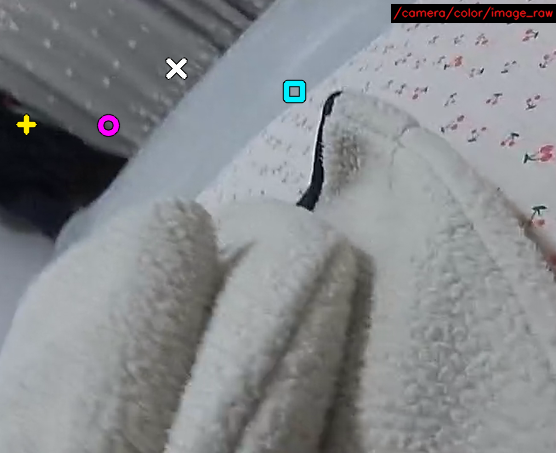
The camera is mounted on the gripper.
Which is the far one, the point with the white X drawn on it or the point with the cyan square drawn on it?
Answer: The point with the white X drawn on it.
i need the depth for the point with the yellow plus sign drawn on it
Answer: Roughly 2.36 metres.
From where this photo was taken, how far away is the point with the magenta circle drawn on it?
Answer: Roughly 2.59 metres.
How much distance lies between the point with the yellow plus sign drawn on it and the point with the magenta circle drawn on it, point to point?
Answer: Roughly 0.43 metres.
